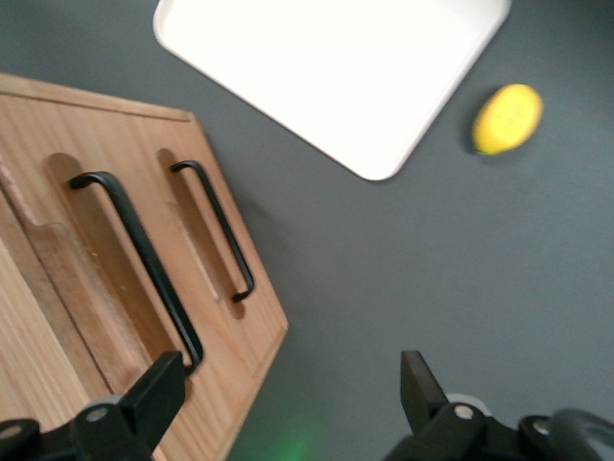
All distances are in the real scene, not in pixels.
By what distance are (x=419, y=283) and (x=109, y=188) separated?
0.402m

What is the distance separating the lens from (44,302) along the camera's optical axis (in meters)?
0.220

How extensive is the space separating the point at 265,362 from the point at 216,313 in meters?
0.108

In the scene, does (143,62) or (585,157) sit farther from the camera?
(143,62)

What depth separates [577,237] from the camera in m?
0.465

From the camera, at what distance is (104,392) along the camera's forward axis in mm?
233

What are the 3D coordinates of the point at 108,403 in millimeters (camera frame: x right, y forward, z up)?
(-59, 106, -50)

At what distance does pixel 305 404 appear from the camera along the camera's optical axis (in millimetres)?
594

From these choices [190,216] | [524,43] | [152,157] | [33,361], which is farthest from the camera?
[524,43]

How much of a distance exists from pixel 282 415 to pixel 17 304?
19.10 inches

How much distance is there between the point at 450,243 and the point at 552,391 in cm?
26.1

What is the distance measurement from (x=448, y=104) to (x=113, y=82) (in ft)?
1.512

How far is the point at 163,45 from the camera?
0.498 metres

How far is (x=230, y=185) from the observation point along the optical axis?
0.529 metres

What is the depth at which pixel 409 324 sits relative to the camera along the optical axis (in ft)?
1.741

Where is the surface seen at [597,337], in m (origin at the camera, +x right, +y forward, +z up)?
(0.382, 0.489, -0.143)

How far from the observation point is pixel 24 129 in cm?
24.7

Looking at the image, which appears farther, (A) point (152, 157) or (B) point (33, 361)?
(A) point (152, 157)

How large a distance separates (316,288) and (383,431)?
25.9cm

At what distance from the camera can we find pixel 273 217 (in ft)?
1.734

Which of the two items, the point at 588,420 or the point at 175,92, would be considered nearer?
the point at 588,420

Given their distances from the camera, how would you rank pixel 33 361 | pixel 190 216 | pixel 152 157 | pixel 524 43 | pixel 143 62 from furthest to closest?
pixel 143 62 → pixel 524 43 → pixel 190 216 → pixel 152 157 → pixel 33 361

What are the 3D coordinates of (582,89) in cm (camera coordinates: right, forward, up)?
(31.6, 42.7, 16.5)
